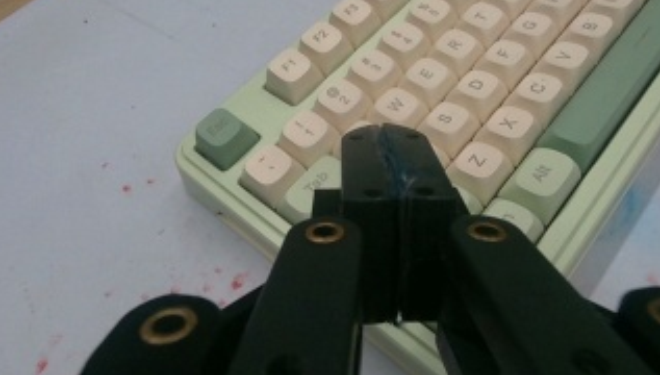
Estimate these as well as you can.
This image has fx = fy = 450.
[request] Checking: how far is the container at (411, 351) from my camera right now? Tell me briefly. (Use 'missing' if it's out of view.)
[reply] missing
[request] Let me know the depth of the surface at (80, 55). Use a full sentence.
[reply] By my estimate, the surface at (80, 55) is 11.7 inches from the camera.
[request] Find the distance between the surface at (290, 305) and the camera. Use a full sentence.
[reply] From where the picture was taken, the surface at (290, 305) is about 2.4 inches away.
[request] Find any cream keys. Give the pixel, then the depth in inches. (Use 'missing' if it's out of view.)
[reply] (457, 73), 6.7 inches
